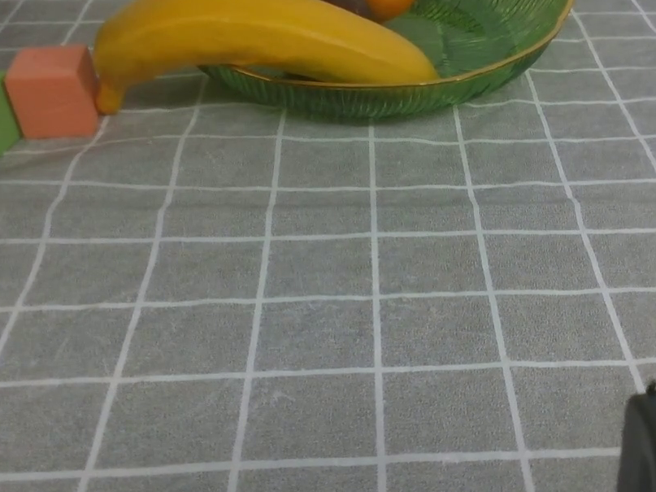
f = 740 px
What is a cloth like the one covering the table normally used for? It is used to cover and protect a table.
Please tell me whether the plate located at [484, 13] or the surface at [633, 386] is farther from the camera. It would be the plate located at [484, 13].
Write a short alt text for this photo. Fruit and blocks on a grey checked tablecloth
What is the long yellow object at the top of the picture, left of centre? A banana, possibly a fake one
